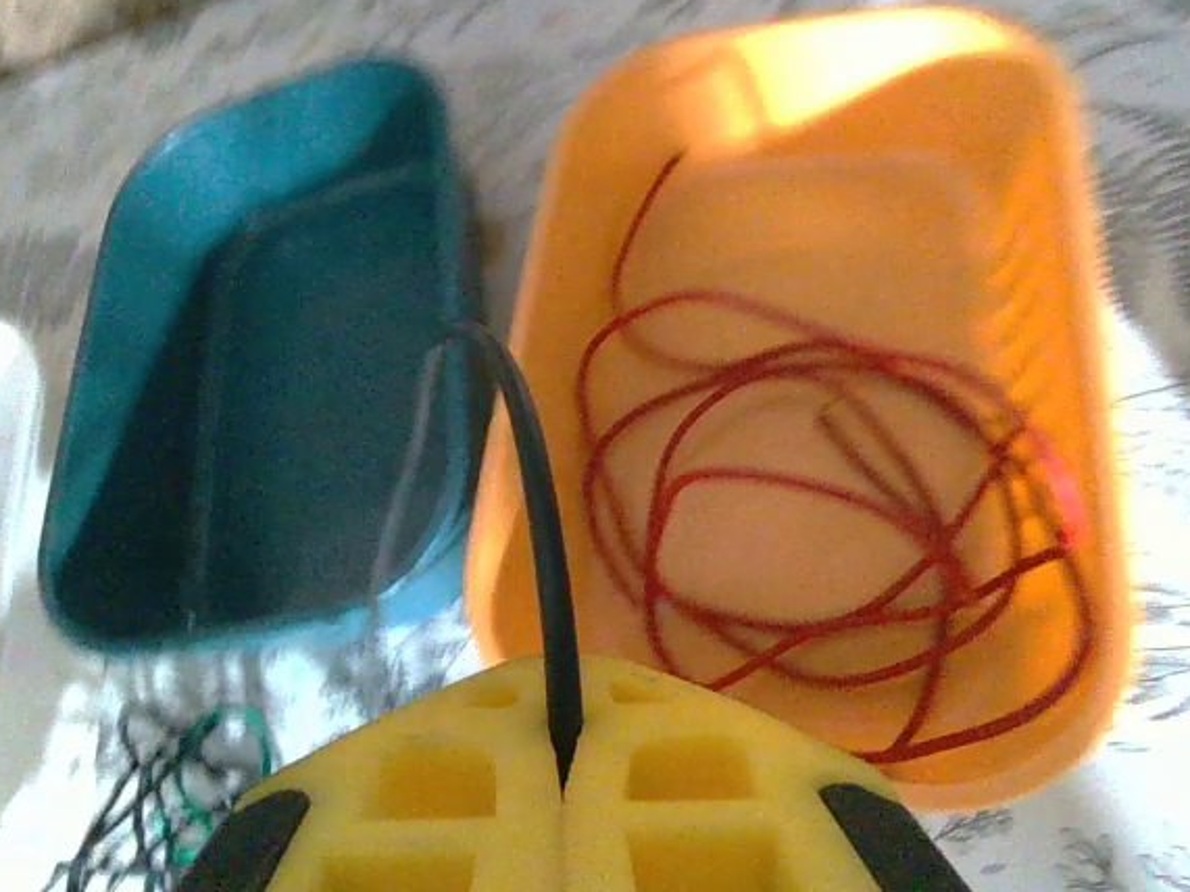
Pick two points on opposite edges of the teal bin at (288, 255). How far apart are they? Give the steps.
Actual span ≈ 13.6 cm
Edges: (87, 321), (413, 390)
Span in pixels = sqrt((413 - 87)^2 + (390 - 321)^2) = 333 px
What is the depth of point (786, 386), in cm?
29.0
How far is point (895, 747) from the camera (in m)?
0.23
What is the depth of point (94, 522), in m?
0.31
